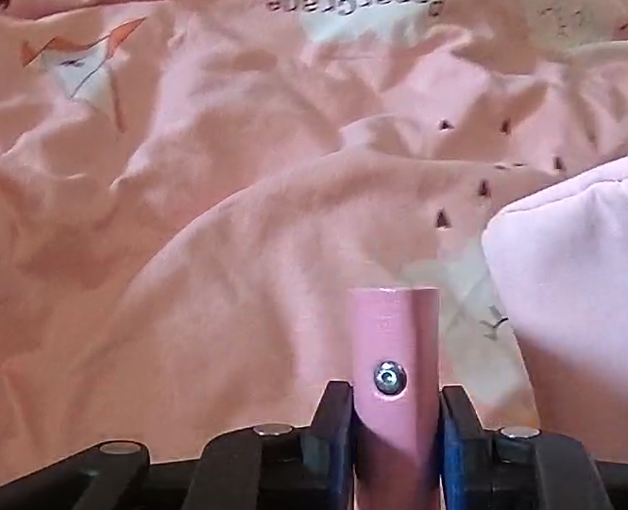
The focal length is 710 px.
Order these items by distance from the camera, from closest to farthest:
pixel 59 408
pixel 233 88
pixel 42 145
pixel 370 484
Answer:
pixel 370 484
pixel 59 408
pixel 42 145
pixel 233 88

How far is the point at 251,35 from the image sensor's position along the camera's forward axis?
2.034 feet

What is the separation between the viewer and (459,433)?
112mm

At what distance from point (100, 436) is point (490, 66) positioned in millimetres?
519

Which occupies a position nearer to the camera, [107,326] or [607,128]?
[107,326]

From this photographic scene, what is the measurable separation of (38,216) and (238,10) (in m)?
0.337

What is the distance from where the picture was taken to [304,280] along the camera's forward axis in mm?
428

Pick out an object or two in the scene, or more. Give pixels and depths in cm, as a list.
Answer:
- screw (390, 377): 13.2 cm

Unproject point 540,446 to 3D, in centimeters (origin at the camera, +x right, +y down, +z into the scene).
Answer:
(3.3, 2.9, 9.8)

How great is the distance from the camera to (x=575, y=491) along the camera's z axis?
8.2 centimetres

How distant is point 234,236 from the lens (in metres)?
0.432

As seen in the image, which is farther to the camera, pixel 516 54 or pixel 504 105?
pixel 516 54

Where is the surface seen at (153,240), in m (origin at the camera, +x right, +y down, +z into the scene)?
(-0.098, -0.009, 0.425)

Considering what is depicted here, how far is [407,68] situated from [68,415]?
453 millimetres

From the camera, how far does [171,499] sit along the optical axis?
0.094m

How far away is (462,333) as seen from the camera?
43.6cm

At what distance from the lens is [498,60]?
681mm

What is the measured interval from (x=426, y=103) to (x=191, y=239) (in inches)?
11.45
